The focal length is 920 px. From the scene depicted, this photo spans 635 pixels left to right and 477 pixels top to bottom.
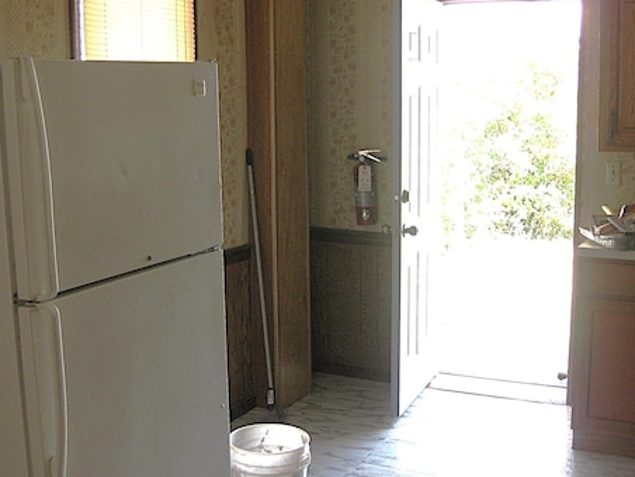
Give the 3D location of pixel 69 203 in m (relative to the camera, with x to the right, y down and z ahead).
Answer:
(-0.60, -0.09, 2.23)

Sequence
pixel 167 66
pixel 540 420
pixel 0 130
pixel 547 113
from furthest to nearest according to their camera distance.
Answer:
pixel 547 113
pixel 540 420
pixel 167 66
pixel 0 130

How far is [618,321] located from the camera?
12.9 ft

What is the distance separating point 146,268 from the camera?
253cm

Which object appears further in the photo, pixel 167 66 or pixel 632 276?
pixel 632 276

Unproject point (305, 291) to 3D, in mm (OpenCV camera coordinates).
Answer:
(-63, 277, 4785)

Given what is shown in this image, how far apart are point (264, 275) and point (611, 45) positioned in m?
1.88

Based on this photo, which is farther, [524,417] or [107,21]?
[524,417]

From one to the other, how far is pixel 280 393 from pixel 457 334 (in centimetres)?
183

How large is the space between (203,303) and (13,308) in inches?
28.1

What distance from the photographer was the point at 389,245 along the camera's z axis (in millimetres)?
4886

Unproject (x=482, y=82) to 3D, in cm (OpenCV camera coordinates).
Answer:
(150, -142, 847)

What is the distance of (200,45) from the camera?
4035 millimetres

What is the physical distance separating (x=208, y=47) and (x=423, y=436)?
6.58 feet

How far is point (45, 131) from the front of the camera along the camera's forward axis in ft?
6.93

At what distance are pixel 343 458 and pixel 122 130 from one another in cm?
211

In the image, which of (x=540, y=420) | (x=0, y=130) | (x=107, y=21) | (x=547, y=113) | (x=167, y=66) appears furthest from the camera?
(x=547, y=113)

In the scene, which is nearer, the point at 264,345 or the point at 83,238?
the point at 83,238

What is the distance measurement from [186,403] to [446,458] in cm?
164

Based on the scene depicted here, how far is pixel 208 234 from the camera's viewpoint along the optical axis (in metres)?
2.78

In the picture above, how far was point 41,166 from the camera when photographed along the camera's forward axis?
82.3 inches

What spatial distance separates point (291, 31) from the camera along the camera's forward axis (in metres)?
4.52

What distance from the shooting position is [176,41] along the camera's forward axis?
3.91 metres
